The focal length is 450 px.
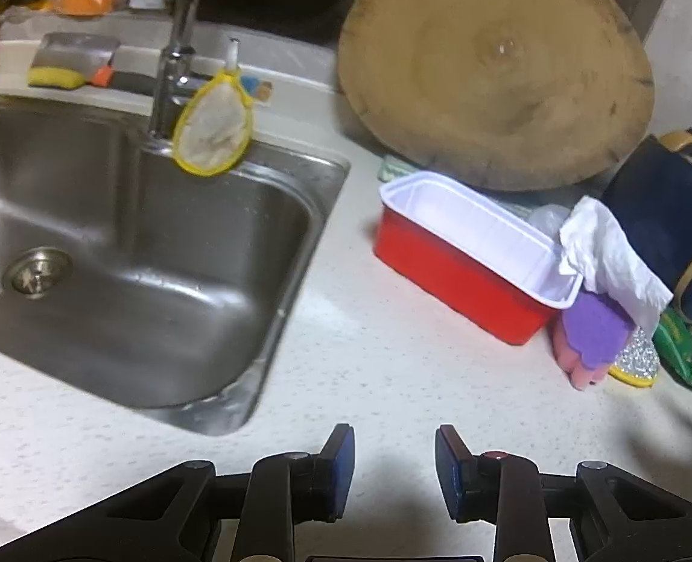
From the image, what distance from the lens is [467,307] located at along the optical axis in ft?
1.10

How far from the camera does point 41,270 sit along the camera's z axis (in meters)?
0.54

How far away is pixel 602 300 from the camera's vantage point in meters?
0.33

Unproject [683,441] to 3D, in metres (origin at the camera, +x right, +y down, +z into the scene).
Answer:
(0.291, 0.133, 0.293)

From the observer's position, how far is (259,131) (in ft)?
1.79

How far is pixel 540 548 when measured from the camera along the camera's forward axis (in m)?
0.06

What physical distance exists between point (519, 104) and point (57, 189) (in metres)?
0.64

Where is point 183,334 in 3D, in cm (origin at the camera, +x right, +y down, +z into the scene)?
(-20.0, 6.2, 52.5)

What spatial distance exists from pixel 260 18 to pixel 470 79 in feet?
0.96

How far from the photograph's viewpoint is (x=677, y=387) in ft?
1.16

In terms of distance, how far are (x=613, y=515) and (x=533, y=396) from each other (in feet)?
0.81

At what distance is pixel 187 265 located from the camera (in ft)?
1.83

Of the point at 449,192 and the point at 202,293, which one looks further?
the point at 202,293

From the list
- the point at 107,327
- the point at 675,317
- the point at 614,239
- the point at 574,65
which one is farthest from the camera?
the point at 107,327

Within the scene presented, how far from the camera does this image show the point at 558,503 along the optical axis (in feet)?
0.27

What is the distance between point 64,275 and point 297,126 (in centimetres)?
38.0

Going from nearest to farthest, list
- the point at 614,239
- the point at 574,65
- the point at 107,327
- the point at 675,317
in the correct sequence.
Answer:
the point at 614,239
the point at 675,317
the point at 574,65
the point at 107,327

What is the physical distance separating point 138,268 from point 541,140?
0.54 m

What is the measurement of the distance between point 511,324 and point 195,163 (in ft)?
1.22

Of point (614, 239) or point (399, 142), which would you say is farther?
point (399, 142)

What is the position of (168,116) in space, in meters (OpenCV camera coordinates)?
(-0.212, -0.197, 0.482)

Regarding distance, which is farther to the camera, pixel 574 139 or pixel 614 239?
pixel 574 139

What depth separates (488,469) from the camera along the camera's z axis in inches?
3.72
